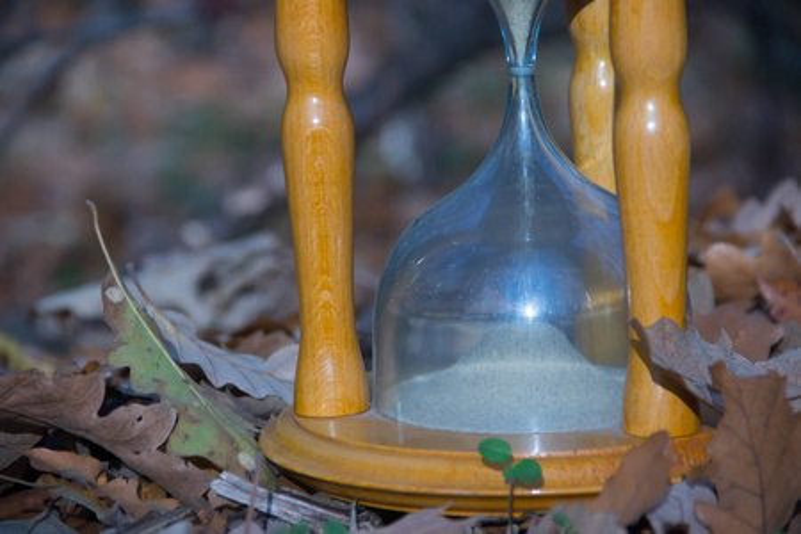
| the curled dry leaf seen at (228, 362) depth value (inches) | 21.4 |
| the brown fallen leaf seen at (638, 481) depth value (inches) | 16.4 |
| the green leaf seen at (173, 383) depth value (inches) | 19.4 |
